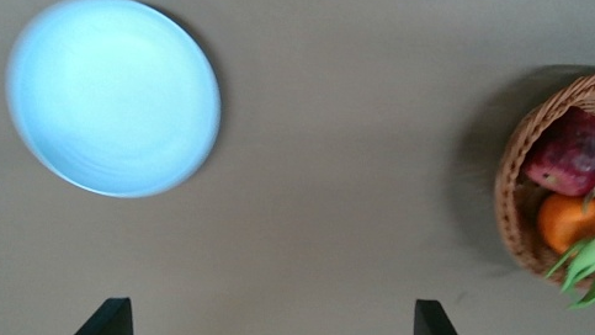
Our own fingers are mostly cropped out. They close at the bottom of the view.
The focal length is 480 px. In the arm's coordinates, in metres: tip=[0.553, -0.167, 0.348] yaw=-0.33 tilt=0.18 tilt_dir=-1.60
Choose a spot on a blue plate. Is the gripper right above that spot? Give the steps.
Blue plate: at (112, 96)
Going straight down, the gripper lands at: (273, 119)
Error right in the image ≈ -0.162 m
Error up in the image ≈ 0.031 m
Image right, in the arm's axes = (cos(yaw), sin(yaw)) = (cos(-0.33), sin(-0.33)) = (0.946, -0.324)
Image up, in the arm's axes = (-sin(yaw), cos(yaw)) = (0.324, 0.946)
Move = error right * image right + error up * image up = -0.162 * (0.946, -0.324) + 0.031 * (0.324, 0.946) = (-0.143, 0.082) m
Target = tip + move = (0.553, -0.167) + (-0.143, 0.082) = (0.410, -0.085) m
Distance to move = sqrt((-0.143)^2 + 0.082^2) = 0.165 m
Lined up (within 0.02 m)? 0.165 >= 0.02, so no
